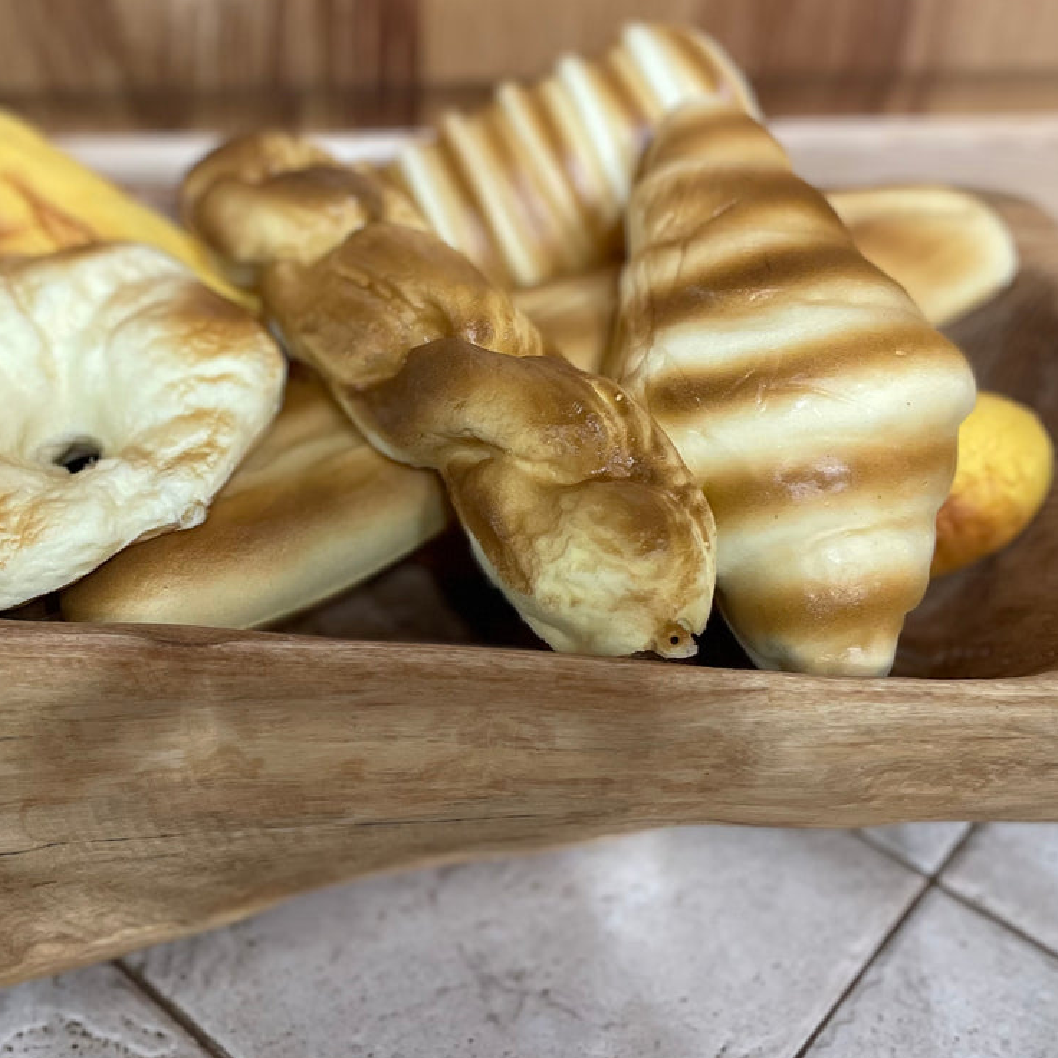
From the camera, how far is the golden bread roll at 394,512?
37.8 cm.
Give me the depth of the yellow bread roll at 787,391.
35.6 cm.
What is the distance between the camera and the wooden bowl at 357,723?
32.6 cm.
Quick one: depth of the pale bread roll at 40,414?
38.6 cm.
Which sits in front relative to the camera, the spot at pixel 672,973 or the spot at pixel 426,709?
The spot at pixel 426,709.
